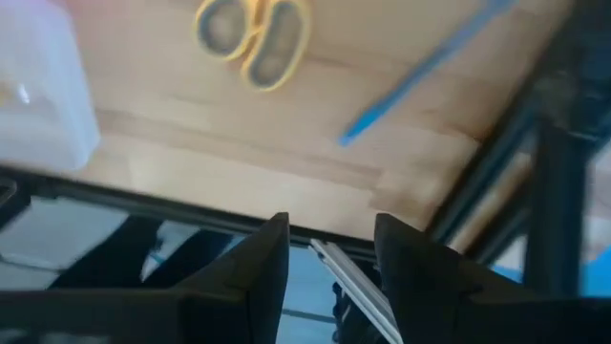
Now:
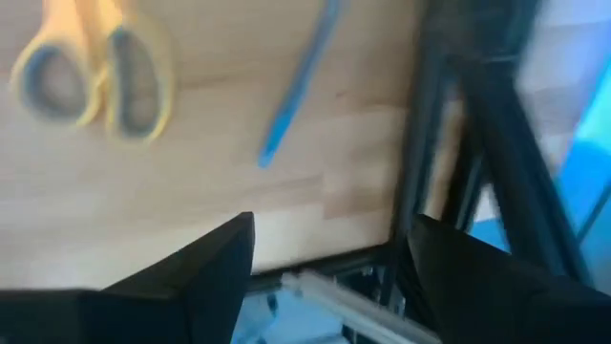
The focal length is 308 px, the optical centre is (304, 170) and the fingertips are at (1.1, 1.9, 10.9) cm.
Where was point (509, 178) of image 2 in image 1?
[543, 239]
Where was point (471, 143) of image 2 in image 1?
[524, 195]
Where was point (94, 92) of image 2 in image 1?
[247, 39]
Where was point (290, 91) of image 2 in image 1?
[391, 93]
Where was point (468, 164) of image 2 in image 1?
[512, 212]
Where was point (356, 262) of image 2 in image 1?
[368, 251]
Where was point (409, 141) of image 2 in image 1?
[469, 172]
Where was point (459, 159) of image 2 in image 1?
[506, 205]
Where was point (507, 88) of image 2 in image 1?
[579, 163]
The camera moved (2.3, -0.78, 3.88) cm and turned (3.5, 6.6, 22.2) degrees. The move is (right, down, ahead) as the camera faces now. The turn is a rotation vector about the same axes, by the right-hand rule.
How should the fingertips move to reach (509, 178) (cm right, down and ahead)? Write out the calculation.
In image 1: (543, 239)
Lens distortion: small, but there's too little parallax to triangulate reliably
Depth by eye ≈ 13.9 cm
Right of the camera ≈ 9.4 cm
Down from the camera ≈ 0.3 cm
From the fingertips = (right, down, depth) - fingertips = (9.4, 0.3, 13.9) - (1.1, 1.9, 10.9) = (8.3, -1.6, 3.0) cm
Is that point where the fingertips would close? no
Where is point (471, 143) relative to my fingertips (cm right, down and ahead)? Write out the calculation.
In image 1: (524, 195)
Lens distortion: small
Without the rotation = (524, 195) rotated by (-3.5, -6.6, -22.2) degrees = (472, 138)
Parallax in y = 138 - 143 = -5 px, too small to triangulate
Depth by eye ≈ 22.9 cm
Right of the camera = (x - centre x) × depth / focal length = (471 - 304) × 22.9 / 308 = 12.4 cm
Down from the camera = (y - centre y) × depth / focal length = (143 - 170) × 22.9 / 308 = -2.0 cm
From the fingertips = (right, down, depth) - fingertips = (12.4, -2.0, 22.9) - (1.1, 1.9, 10.9) = (11.3, -3.9, 12.0) cm
Is that point where the fingertips would close? no
